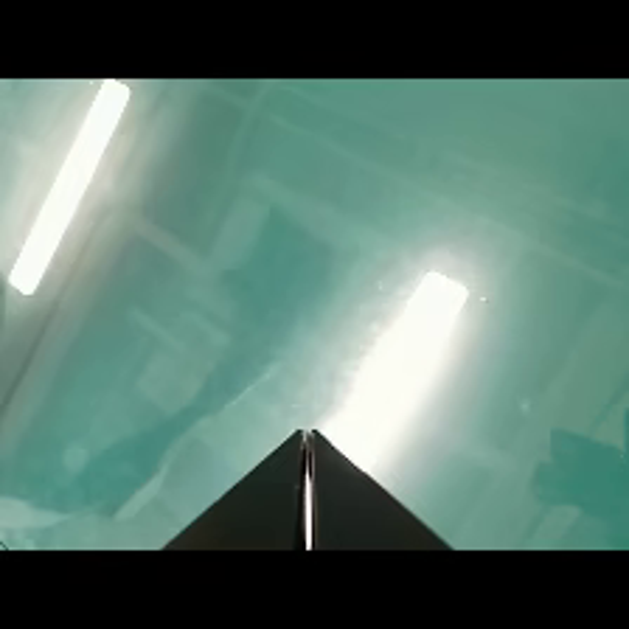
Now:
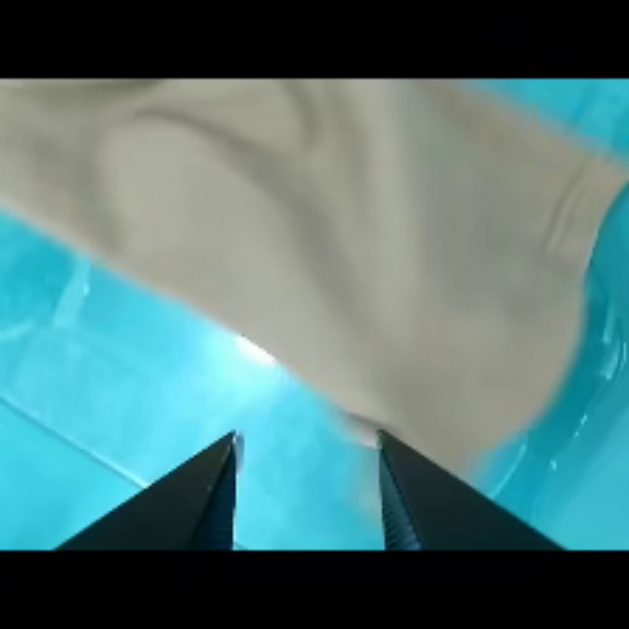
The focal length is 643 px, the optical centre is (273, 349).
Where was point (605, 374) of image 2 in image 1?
out of view
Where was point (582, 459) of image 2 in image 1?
out of view
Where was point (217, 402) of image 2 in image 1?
out of view
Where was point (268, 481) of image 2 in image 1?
out of view
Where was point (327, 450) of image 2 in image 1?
out of view
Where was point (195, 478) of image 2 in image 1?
on the gripper
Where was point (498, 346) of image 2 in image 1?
out of view
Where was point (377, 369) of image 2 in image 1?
out of view
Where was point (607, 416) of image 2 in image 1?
out of view
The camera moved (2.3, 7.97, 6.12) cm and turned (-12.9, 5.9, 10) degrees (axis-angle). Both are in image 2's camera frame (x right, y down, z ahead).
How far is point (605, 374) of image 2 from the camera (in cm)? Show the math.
Match in image 1: out of view, so can't triangulate
Estimated depth ≈ 33.0 cm
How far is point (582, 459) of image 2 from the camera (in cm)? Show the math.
Match in image 1: out of view, so can't triangulate
Estimated depth ≈ 34.1 cm
